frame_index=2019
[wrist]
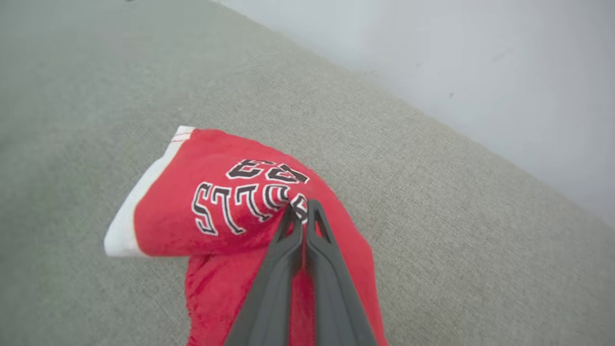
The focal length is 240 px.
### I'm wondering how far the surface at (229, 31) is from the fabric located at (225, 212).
The real-world distance between the fabric located at (225, 212) and the surface at (229, 31) is approximately 30.6 cm.

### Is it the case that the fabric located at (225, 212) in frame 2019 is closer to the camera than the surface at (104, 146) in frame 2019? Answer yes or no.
Yes

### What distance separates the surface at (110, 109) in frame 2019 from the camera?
By my estimate, the surface at (110, 109) in frame 2019 is 20.7 cm from the camera.

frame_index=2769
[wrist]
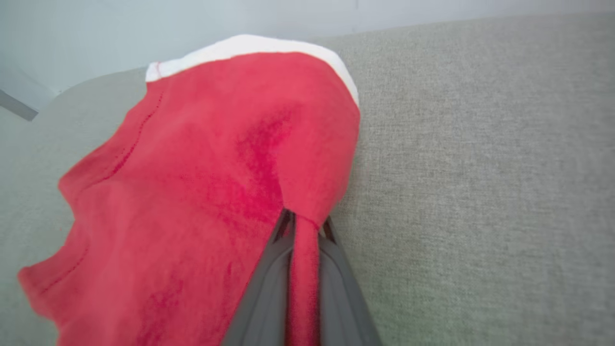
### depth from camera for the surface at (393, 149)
The image puts the surface at (393, 149) at a depth of 13.8 cm.

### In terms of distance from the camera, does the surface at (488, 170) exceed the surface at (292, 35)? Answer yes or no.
No

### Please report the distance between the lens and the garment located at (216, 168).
The depth of the garment located at (216, 168) is 13.8 cm.

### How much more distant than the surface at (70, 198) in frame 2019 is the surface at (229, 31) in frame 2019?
Relative to the camera, the surface at (229, 31) in frame 2019 is deeper than the surface at (70, 198) in frame 2019 by 14.7 cm.

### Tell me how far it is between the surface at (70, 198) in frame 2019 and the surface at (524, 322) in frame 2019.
Measured in 3D, the distance from the surface at (70, 198) in frame 2019 to the surface at (524, 322) in frame 2019 is 32.7 cm.

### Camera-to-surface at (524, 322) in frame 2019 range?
The depth of the surface at (524, 322) in frame 2019 is 15.1 cm.

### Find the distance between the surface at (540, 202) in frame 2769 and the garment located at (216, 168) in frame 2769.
The 3D distance between the surface at (540, 202) in frame 2769 and the garment located at (216, 168) in frame 2769 comes to 16.5 cm.

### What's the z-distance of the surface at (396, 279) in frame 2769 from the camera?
Seen from the camera, the surface at (396, 279) in frame 2769 lies at a depth of 10.6 cm.

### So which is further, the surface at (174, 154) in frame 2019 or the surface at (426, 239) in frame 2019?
Comparing the surface at (426, 239) in frame 2019 and the surface at (174, 154) in frame 2019, the more distant object is the surface at (426, 239) in frame 2019.

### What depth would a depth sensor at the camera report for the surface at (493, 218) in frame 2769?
The surface at (493, 218) in frame 2769 has a depth from the camera of 10.8 cm.

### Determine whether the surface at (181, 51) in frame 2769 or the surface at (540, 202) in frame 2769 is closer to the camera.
In the comparison between the surface at (181, 51) in frame 2769 and the surface at (540, 202) in frame 2769, the closer to the camera is the surface at (540, 202) in frame 2769.

